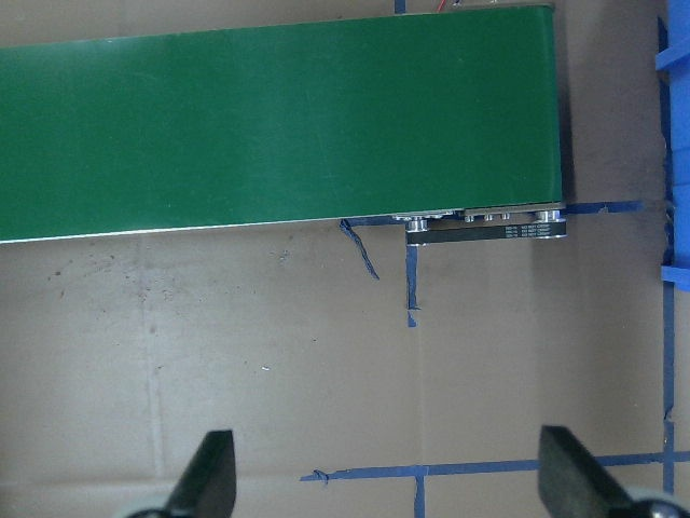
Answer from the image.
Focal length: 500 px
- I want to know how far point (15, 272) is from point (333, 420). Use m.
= 0.328
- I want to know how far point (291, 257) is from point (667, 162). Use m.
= 0.355
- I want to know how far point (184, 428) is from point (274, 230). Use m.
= 0.206
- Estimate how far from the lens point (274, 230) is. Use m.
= 0.463
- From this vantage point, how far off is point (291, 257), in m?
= 0.464
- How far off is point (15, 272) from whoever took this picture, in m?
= 0.466
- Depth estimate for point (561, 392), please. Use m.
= 0.470
